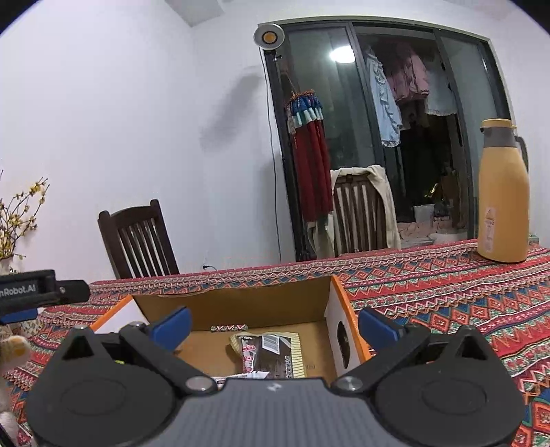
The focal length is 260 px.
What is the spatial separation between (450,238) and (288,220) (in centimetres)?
196.5

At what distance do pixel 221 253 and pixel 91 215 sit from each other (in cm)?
125.2

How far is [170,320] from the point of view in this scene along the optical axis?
0.106 m

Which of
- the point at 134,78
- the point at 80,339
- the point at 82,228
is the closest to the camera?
the point at 80,339

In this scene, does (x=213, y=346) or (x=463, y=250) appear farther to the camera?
(x=463, y=250)

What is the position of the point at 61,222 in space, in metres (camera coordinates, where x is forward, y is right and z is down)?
(0.597, -0.684, -0.081)

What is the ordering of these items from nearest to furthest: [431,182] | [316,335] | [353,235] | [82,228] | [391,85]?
[316,335] → [82,228] → [353,235] → [391,85] → [431,182]

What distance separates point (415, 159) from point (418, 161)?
0.066 meters

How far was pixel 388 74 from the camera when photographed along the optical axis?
2.149 metres

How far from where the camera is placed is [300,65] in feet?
5.523

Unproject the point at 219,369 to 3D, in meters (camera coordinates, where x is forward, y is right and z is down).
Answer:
(0.280, -0.069, 0.146)

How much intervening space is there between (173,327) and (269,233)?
1.825 meters

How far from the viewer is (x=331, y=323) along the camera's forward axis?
309 mm

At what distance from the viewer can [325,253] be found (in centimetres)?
155.5

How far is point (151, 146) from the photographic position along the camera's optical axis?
1150mm

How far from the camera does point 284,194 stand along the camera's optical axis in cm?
185.6

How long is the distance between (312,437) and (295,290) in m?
0.307

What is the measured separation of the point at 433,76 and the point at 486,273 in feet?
9.152

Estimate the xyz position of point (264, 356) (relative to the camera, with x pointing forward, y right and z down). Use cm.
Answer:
(26.7, -1.2, 12.0)

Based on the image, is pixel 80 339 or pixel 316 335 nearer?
pixel 80 339

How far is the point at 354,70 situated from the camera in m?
1.638

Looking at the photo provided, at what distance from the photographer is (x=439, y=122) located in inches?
112.25

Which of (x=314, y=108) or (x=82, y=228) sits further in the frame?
(x=314, y=108)
